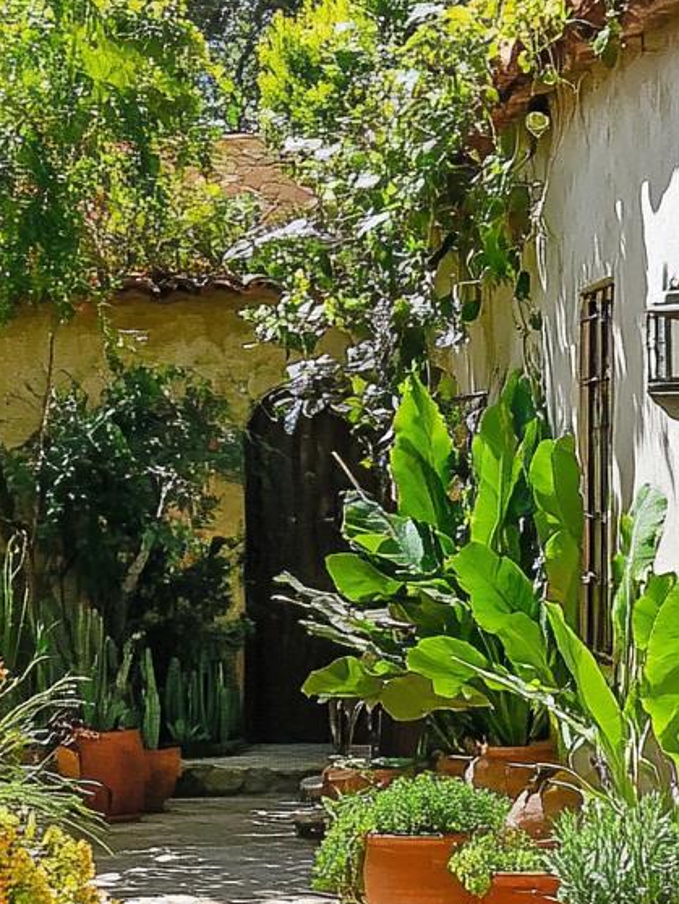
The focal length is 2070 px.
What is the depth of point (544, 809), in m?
7.168
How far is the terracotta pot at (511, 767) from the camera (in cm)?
816.4
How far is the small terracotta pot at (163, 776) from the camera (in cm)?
1178.9
